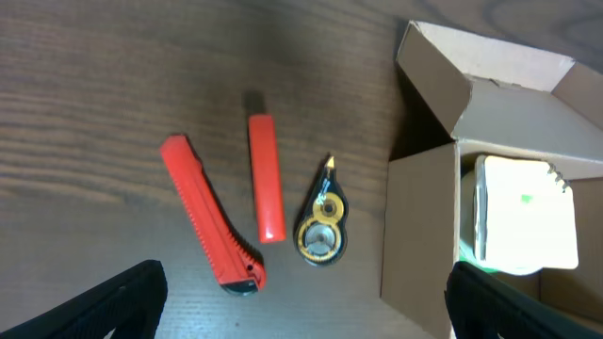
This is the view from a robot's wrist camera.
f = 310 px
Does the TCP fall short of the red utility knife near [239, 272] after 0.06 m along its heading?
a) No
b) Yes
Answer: b
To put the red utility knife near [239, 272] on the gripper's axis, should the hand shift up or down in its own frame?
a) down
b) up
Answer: a
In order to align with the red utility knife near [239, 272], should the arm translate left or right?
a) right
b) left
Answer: b
